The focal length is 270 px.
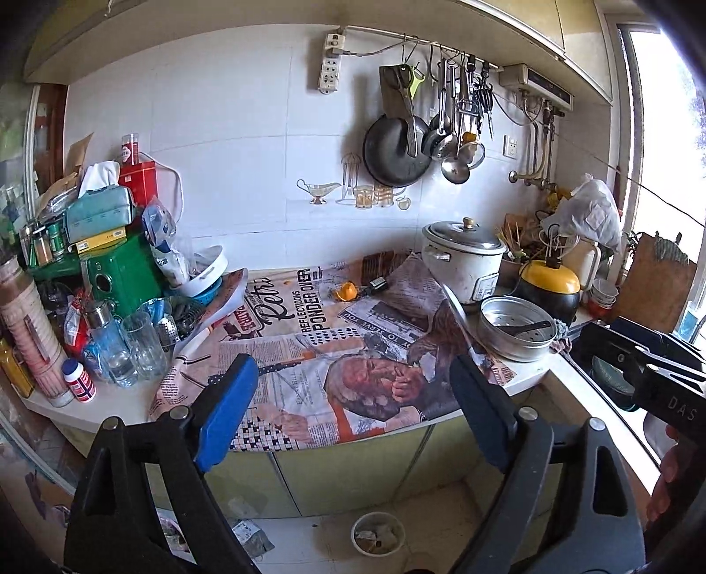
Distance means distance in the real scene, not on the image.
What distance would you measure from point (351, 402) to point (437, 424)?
20.6 cm

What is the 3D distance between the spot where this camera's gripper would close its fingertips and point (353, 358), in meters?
0.448

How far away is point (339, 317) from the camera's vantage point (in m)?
0.696

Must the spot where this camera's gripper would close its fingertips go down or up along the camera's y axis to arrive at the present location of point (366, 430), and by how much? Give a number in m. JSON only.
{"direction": "down", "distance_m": 0.208}

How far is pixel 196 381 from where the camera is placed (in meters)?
0.454

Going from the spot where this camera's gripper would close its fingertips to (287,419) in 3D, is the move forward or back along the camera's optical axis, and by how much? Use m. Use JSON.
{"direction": "forward", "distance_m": 0.282}

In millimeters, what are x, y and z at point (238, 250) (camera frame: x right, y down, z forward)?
(-357, -108, 782)

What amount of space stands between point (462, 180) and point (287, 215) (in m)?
0.541

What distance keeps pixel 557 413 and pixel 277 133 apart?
105.3 cm

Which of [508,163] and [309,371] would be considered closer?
[309,371]

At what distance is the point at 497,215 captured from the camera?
37.56 inches

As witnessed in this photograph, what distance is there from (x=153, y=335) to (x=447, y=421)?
64.2 centimetres

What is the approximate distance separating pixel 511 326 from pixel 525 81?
81.4cm

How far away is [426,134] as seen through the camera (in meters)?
0.683

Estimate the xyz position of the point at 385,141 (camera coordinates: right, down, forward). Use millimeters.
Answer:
(86, -389, 661)

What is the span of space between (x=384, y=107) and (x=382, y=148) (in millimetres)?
126

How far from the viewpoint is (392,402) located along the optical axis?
0.460m

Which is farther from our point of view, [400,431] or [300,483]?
[300,483]

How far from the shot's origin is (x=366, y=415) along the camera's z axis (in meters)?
0.431

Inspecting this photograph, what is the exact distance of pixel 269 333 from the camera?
0.616 meters

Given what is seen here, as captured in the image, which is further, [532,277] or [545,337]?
[532,277]

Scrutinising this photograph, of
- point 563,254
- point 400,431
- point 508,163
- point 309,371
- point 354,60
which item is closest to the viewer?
point 400,431

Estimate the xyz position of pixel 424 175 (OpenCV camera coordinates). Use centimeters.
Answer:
(23.0, -35.7, 81.6)

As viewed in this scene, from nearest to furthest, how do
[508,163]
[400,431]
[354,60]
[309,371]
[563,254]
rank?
[400,431]
[309,371]
[354,60]
[563,254]
[508,163]

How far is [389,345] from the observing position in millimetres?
606

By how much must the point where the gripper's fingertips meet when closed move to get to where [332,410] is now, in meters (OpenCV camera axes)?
(-0.037, 0.183, 0.307)

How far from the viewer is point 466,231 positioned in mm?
692
